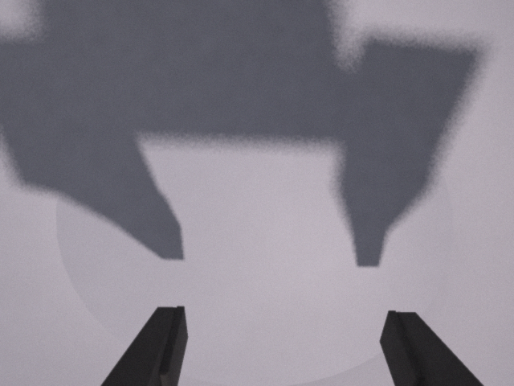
left or right from the jaws to the plate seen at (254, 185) = Left
pixel (491, 162) lateral side vs the fingertips = Right
pixel (285, 235) distance from fingertips = 3.0 cm
